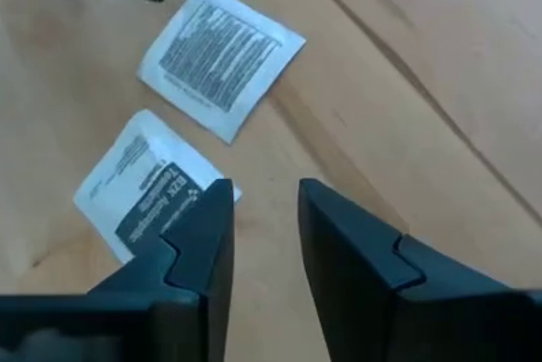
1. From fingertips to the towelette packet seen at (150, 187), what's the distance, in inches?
3 in.
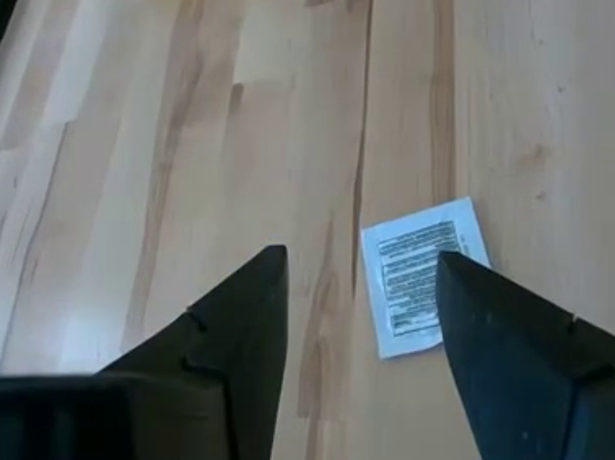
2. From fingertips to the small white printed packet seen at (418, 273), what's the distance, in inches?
4 in.
